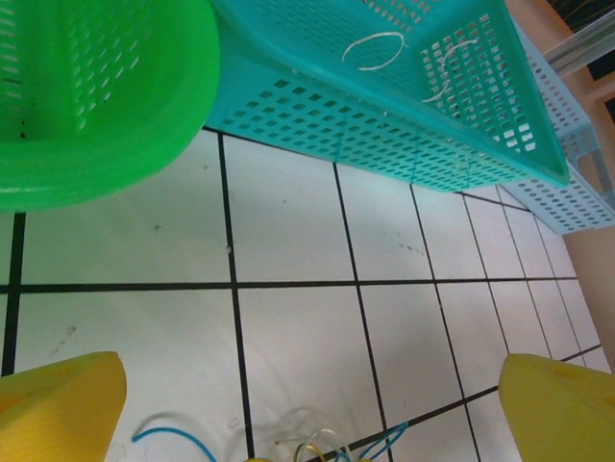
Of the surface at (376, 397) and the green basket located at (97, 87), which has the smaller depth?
green basket located at (97, 87)
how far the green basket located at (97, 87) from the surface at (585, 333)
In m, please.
0.641
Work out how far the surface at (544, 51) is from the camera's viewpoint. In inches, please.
26.3
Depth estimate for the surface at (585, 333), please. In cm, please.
53.0
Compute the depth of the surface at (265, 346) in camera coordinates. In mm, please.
214
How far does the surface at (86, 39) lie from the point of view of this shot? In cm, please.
17.0
